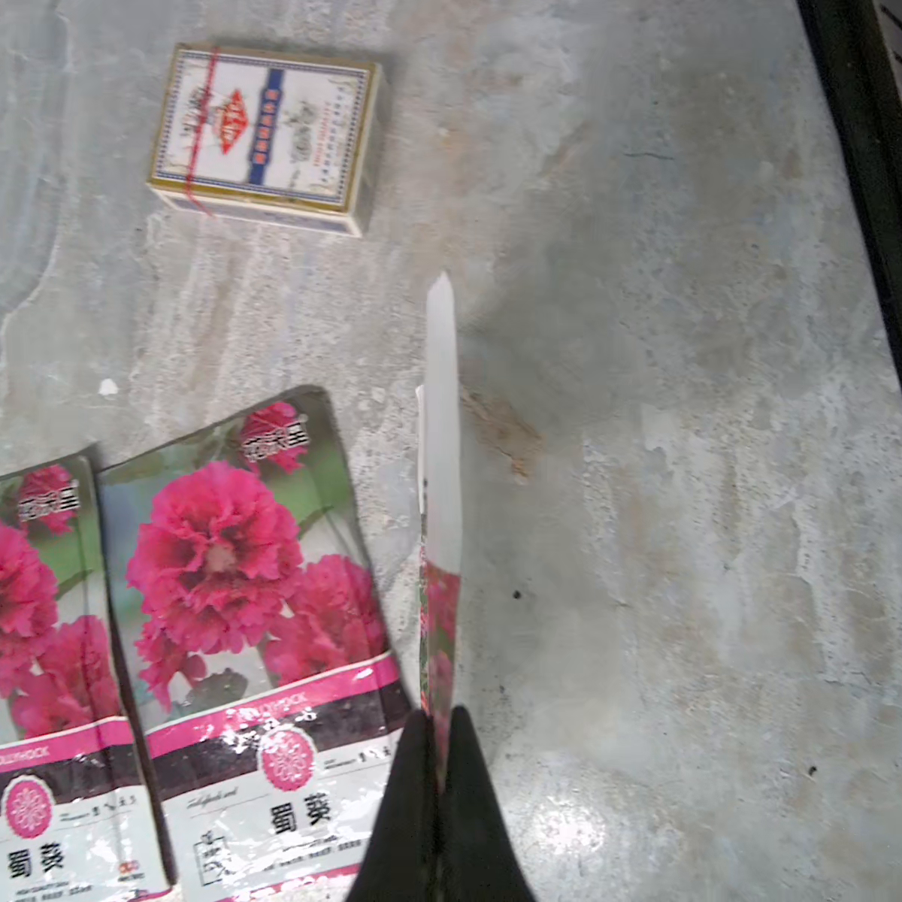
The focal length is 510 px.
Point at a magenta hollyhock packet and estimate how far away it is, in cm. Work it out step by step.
Location: (272, 706)
Edge pixels: (131, 685), (383, 626)
Size in the image = √((383 − 131)² + (685 − 626)²) = 259 px
Real size ≈ 11.1 cm
Depth = focal length × real size / size in the image = 510 × 11.1 / 259 = 21.9 cm
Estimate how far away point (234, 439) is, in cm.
21.3
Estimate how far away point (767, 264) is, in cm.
19.9
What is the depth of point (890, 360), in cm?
19.3
